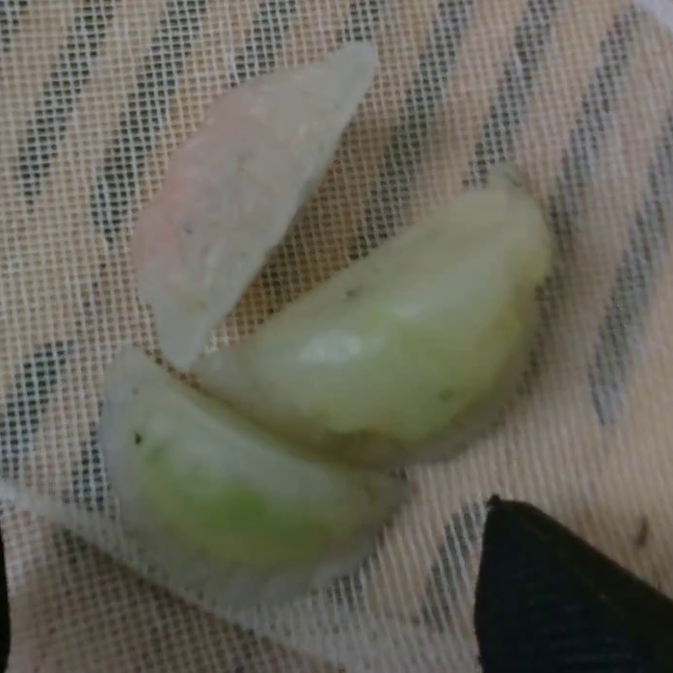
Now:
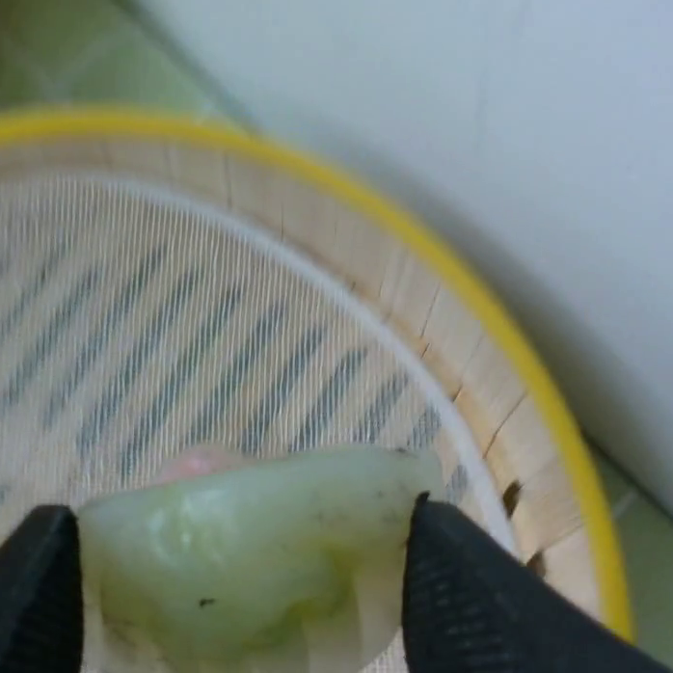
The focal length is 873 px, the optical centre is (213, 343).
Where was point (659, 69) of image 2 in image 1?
out of view
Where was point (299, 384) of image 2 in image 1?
[482, 51]
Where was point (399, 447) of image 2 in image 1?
out of view
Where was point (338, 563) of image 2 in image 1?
moved
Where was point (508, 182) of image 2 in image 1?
out of view
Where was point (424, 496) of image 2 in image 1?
on the gripper
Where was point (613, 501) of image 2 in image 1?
out of view
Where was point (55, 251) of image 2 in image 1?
out of view
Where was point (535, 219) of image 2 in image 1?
out of view
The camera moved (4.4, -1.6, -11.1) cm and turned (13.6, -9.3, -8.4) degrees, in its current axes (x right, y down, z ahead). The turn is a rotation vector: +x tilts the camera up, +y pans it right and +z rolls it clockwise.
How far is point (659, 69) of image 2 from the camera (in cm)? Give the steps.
In image 1: out of view, so can't triangulate
Estimated depth ≈ 16.1 cm
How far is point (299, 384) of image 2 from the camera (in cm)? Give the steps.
In image 1: (482, 51)
Lens distortion: small
Without the rotation = (482, 51) rotated by (-13.6, 9.3, 8.4) degrees = (657, 309)
Shift in x = 657 − 299 = 358 px
Pixels from centre = 657 − 213 = 444 px
Depth = (focal length × move right − pixels from centre × move ahead) / shift = (873 × 4.4 − 444 × (-11.1)) / 358 = (3841.2 − (-4928.4)) / 358 = 8769.6 / 358 = 24.5 cm
